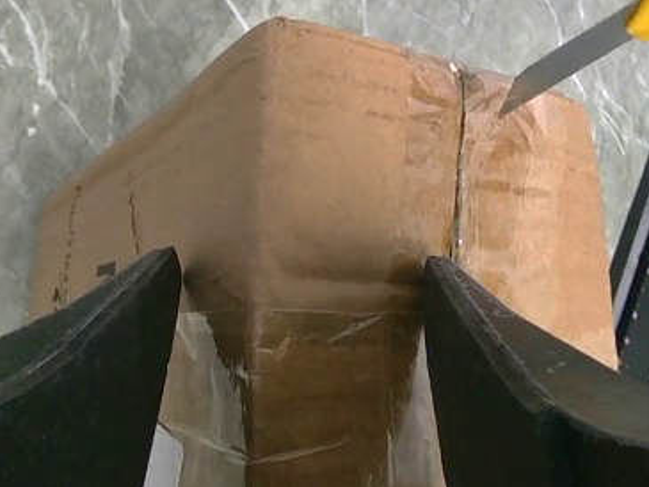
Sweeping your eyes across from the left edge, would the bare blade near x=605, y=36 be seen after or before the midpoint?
after
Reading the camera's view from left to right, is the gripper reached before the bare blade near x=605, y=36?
yes
